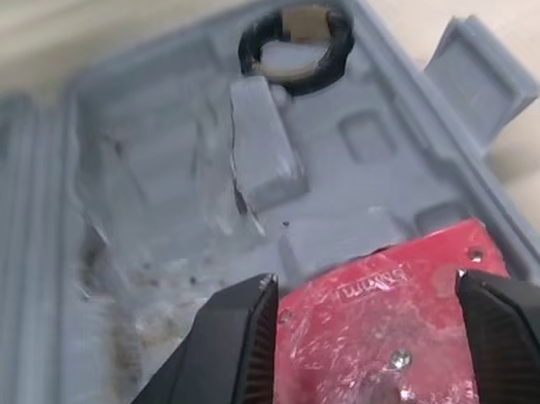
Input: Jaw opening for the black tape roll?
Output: 4.6 centimeters
